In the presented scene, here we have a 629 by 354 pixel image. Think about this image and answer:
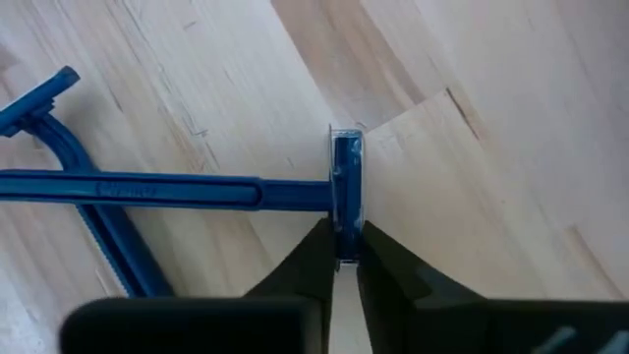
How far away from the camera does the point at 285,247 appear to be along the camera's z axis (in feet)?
0.35

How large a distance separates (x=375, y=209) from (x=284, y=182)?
0.109ft

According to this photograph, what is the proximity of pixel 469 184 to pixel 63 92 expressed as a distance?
144 millimetres

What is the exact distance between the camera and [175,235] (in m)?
0.11

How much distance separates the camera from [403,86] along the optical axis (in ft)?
0.35

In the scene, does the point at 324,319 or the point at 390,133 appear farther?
the point at 390,133

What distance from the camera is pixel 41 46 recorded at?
112mm

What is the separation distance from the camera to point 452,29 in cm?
10.8

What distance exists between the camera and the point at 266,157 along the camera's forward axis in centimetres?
10.9

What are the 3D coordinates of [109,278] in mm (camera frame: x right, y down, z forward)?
(-72, 35, 110)

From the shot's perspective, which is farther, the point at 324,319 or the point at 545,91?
the point at 545,91

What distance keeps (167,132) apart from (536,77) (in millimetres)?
127

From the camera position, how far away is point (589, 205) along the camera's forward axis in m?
0.11

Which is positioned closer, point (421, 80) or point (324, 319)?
point (324, 319)

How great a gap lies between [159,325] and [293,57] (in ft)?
0.31

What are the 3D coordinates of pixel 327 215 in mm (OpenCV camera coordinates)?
(4, 13, 107)

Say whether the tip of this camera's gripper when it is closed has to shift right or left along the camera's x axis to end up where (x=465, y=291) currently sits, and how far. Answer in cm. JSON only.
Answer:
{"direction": "right", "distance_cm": 1.8}

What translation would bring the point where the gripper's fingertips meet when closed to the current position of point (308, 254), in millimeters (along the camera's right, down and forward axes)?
(-12, 0, -31)

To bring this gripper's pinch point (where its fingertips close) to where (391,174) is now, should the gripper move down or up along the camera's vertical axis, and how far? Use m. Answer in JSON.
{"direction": "up", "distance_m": 0.020}

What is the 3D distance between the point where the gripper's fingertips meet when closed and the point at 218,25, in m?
0.08

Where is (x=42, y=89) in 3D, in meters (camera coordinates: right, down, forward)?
(-0.085, -0.028, 0.099)

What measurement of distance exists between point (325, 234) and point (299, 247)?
1.1 centimetres

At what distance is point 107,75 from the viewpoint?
11.1 centimetres

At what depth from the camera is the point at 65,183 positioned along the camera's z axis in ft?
0.32

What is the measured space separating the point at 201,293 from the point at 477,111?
0.11 meters
